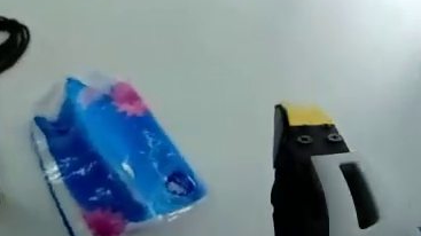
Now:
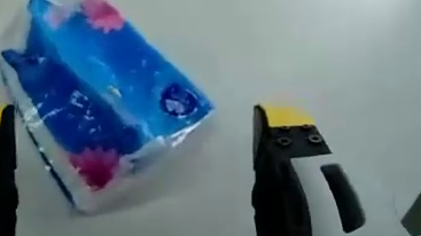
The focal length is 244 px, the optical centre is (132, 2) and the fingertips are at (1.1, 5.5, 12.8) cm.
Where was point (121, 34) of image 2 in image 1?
[141, 120]
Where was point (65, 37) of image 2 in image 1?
[93, 115]
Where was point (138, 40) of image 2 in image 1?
[155, 128]
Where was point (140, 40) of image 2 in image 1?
[157, 128]
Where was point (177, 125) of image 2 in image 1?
[175, 206]
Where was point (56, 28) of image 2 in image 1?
[86, 106]
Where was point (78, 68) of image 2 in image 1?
[100, 144]
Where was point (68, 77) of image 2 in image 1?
[91, 150]
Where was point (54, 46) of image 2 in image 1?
[82, 122]
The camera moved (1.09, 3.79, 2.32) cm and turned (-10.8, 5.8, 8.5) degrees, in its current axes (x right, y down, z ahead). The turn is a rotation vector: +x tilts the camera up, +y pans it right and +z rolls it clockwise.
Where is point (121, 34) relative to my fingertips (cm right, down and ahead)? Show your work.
In image 1: (141, 120)
Lens distortion: too large to triangulate
Depth ≈ 16.2 cm
Right of the camera = (x − centre x) × depth ÷ focal length = (121 − 132) × 16.2 ÷ 244 = -0.7 cm
Down from the camera = (y − centre y) × depth ÷ focal length = (34 − 2) × 16.2 ÷ 244 = 2.1 cm
Offset = (right, down, depth) − fingertips = (-0.7, 2.1, 16.2) − (1.1, 5.5, 12.8) = (-1.8, -3.4, 3.4) cm
Would closing now pinch that exact spot? no
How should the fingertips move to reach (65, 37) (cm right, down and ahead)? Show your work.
In image 1: (93, 115)
Lens distortion: too large to triangulate
Depth ≈ 15.2 cm
Right of the camera ≈ -4.3 cm
Down from the camera ≈ 2.3 cm
Offset = (right, down, depth) − fingertips = (-4.3, 2.3, 15.2) − (1.1, 5.5, 12.8) = (-5.4, -3.2, 2.4) cm
Would closing now pinch that exact spot? no
